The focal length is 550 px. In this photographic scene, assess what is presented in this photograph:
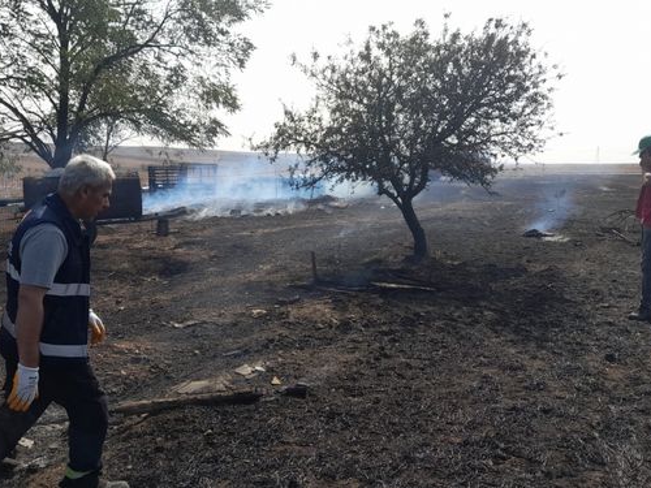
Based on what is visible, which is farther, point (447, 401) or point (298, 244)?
point (298, 244)

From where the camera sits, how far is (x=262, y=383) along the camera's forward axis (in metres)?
4.83

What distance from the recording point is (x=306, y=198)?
3049 cm

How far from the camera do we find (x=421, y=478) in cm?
326

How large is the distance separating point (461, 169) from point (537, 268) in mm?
2302

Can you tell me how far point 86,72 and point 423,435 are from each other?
1318 centimetres

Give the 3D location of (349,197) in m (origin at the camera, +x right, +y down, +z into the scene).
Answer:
(1.36, -2.68, 31.37)

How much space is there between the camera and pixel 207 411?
4.14m

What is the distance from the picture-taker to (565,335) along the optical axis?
6.37 meters

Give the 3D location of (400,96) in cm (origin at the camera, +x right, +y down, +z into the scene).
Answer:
(138, -272, 1022)

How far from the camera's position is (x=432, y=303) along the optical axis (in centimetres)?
792

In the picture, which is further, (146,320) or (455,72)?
(455,72)

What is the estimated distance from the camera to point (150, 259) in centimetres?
1211

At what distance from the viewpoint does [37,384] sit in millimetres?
2589

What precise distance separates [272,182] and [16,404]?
37.2 metres

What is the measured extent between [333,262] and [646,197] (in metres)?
5.74

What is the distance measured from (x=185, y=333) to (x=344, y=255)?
5671 mm

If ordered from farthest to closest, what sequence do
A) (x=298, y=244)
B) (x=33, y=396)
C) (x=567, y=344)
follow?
(x=298, y=244)
(x=567, y=344)
(x=33, y=396)

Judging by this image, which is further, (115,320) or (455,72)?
(455,72)

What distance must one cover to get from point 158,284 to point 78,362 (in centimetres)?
731

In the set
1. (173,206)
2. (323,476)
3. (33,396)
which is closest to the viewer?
(33,396)

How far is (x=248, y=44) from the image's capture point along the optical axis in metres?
16.1

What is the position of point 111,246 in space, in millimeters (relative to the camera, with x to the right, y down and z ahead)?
(-5779, 70, 14469)
